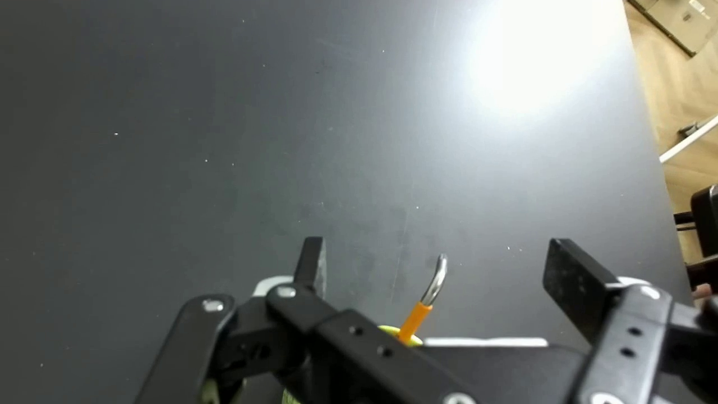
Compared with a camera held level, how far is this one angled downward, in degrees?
62 deg

